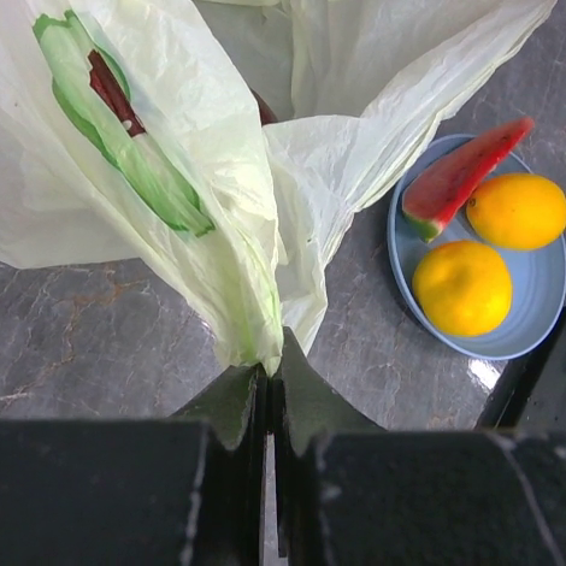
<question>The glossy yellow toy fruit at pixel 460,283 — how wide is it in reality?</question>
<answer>67 mm.</answer>
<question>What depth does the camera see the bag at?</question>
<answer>145 mm.</answer>
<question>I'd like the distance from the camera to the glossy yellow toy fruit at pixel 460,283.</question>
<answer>342 mm.</answer>
